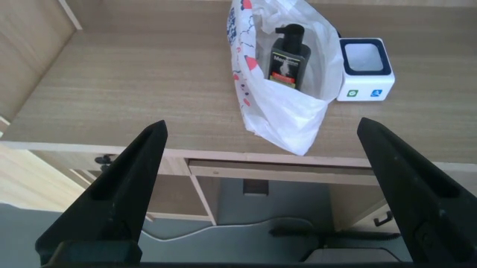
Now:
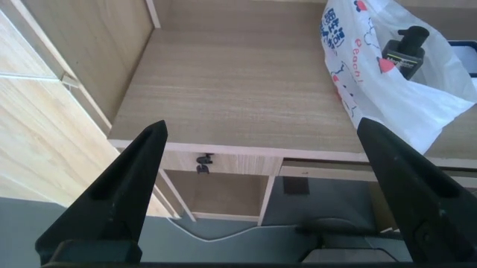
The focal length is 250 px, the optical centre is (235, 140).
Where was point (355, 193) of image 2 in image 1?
[315, 193]
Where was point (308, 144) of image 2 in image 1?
[194, 143]
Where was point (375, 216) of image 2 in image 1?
[332, 215]
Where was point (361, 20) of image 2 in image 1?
[242, 18]
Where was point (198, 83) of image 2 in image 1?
[104, 84]
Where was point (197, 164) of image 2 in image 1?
[101, 165]
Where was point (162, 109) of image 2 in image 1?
[62, 110]
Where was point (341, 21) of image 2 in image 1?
[235, 21]
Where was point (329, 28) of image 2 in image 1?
[229, 27]
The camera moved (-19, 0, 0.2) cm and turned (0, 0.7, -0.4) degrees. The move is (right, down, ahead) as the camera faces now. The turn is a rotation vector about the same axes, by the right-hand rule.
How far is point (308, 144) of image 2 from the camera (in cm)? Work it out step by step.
Same point in image 1: (194, 143)
Lens distortion: small
Corrected for the turn = (194, 143) rotated by (0, -0.7, 0.4) degrees = (191, 143)
Shift in x = 191 - 308 = -117 px
Pixels from centre = 191 - 235 = -44 px
Depth = (focal length × move right - pixels from centre × move ahead) / shift = (250 × (-19) - (-44) × 0.2) / (-117) = (-4750 - (-8.8)) / (-117) = -4741.2 / (-117) = 40.5 cm
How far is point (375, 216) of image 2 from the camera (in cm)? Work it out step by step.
Same point in image 1: (332, 215)
Lens distortion: small
Corrected for the turn = (332, 215) rotated by (0, -0.7, 0.4) degrees = (328, 215)
Shift in x = 328 - 375 = -47 px
Pixels from centre = 328 - 235 = 93 px
Depth = (focal length × move right - pixels from centre × move ahead) / shift = (250 × (-19) - 93 × 0.2) / (-47) = (-4750 - 18.6) / (-47) = -4768.6 / (-47) = 101.5 cm
